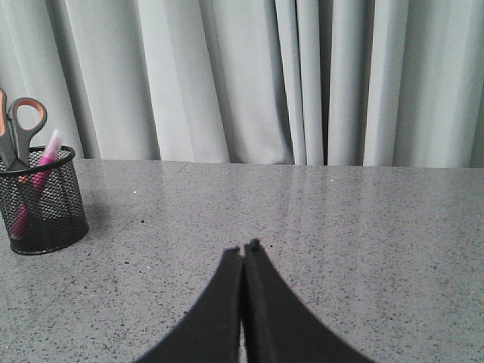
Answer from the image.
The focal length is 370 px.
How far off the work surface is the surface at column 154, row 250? ~0.0 cm
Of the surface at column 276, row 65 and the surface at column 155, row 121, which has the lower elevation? The surface at column 155, row 121
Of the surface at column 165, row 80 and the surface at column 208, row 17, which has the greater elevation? The surface at column 208, row 17
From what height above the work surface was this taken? ~21.3 cm
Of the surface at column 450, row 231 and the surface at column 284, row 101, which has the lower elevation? The surface at column 450, row 231
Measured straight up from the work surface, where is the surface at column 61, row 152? ~9.0 cm
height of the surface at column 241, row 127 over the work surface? ~5.4 cm
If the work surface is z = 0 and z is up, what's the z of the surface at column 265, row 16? ~23.6 cm
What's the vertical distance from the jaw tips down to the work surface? ~14.2 cm
